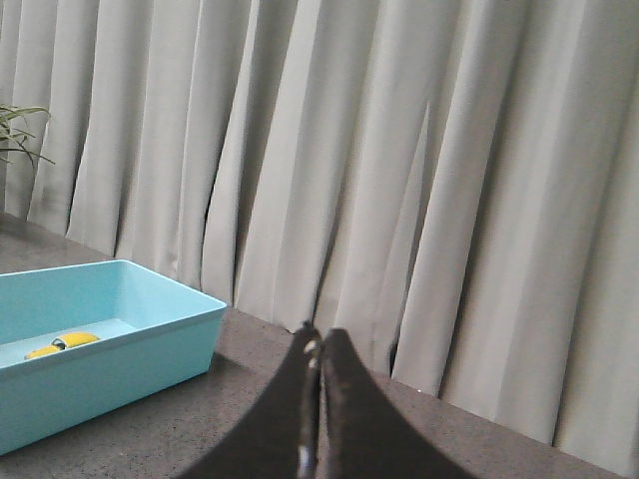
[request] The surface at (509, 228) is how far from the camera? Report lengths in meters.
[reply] 0.692 m
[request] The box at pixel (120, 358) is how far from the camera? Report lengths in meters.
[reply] 0.553 m
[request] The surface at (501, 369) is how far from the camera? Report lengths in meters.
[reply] 0.698 m
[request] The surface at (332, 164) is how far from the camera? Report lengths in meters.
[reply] 0.816 m
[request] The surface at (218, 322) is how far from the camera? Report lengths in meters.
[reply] 0.679 m
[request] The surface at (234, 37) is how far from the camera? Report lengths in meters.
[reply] 0.913 m
